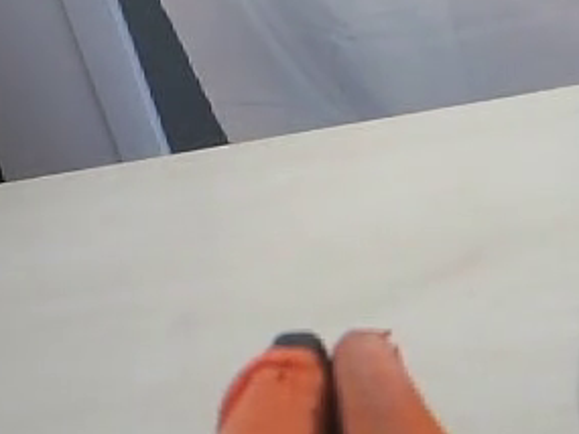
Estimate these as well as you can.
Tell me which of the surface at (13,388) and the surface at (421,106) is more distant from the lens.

The surface at (421,106)

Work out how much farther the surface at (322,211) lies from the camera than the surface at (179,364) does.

About 0.094m

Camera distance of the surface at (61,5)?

About 1.017m

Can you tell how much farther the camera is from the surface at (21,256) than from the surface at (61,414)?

About 0.161m

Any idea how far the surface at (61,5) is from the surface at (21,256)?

About 0.432m

